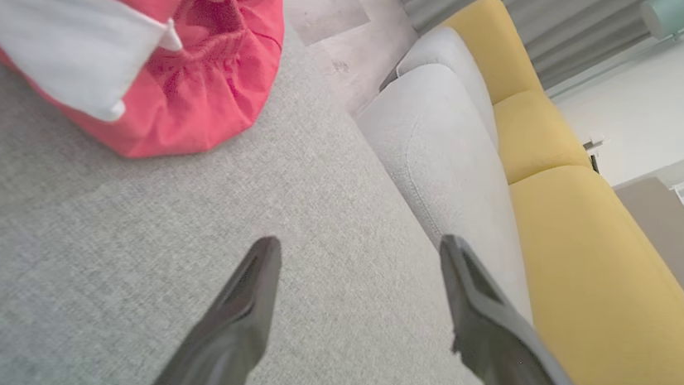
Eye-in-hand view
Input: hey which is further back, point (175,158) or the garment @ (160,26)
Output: point (175,158)
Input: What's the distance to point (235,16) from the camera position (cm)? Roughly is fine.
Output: roughly 22 cm
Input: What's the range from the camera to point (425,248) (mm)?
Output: roughly 415 mm
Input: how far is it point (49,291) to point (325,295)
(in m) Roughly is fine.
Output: roughly 0.13 m
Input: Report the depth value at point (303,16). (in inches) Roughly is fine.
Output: roughly 57 in
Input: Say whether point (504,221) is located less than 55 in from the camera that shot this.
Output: yes
